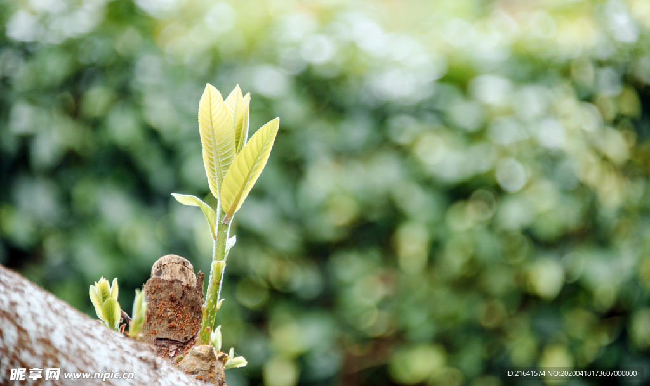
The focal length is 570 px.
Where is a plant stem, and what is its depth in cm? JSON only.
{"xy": [214, 281], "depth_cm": 28.3}
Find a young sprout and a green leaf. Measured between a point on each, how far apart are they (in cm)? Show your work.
Young sprout: pixel (226, 177), depth ≈ 28.3 cm
Green leaf: pixel (216, 137), depth ≈ 29.0 cm
Offset across the image ≈ 2.1 cm
Depth offset = 29.0 − 28.3 = 0.7 cm
Straight-line distance = √(offset across the image² + depth offset²) = √(2.1² + 0.7²) = 2.2 cm
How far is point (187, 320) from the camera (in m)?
0.301
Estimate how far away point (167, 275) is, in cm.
29.9
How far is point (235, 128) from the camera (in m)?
0.298
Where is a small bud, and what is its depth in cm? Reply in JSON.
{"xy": [138, 314], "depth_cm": 25.1}
